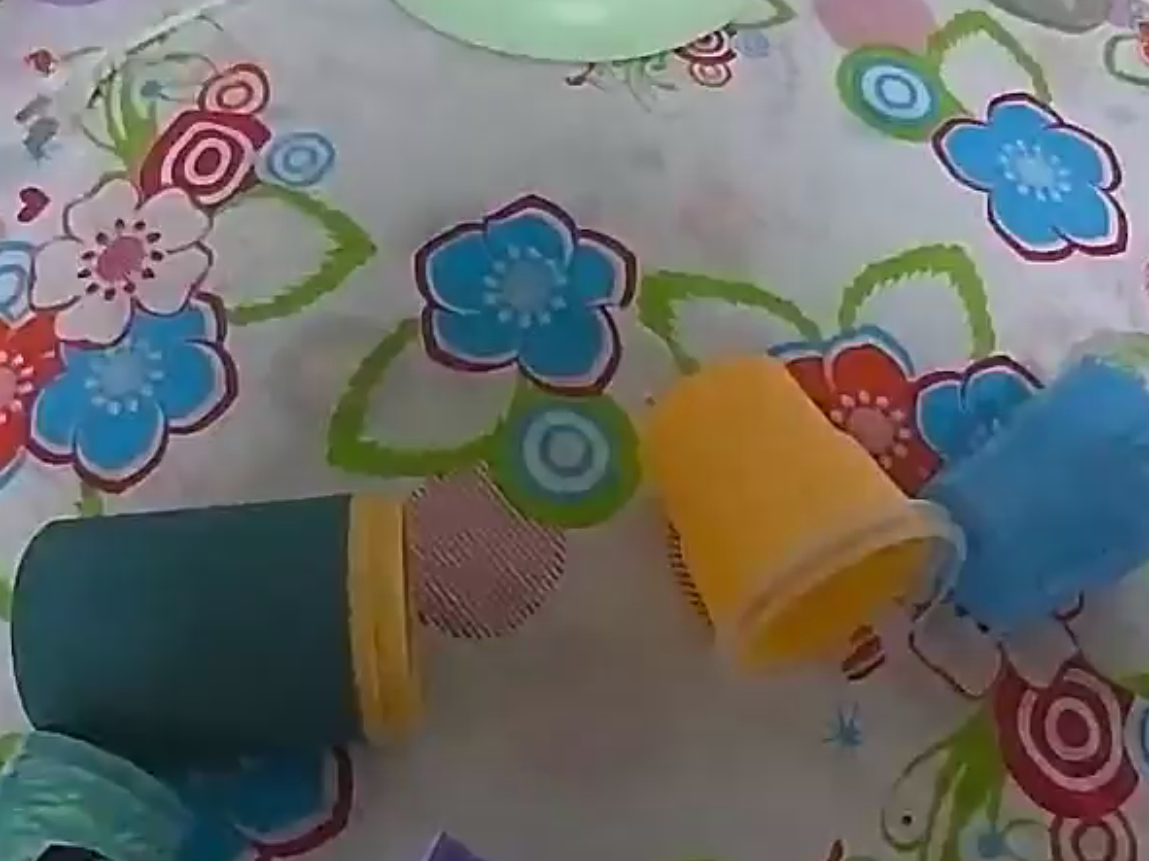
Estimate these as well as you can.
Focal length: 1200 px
Suppose someone mistakenly exchanged the positions of the orange cup at pixel (788, 514) and the blue cup at pixel (1070, 504). Would the blue cup at pixel (1070, 504) end up on the right or left of the orange cup at pixel (788, 514) from this camera's view?
Answer: left
If this image were projected onto a thin translucent screen, which side of the blue cup at pixel (1070, 504) would the dark green cup at pixel (205, 640) seem to be on, right or left, to someone standing beside the projector?
Answer: left
From the camera's view, would pushing the dark green cup at pixel (205, 640) on its left side make it slide toward the orange cup at pixel (788, 514)?
Answer: yes
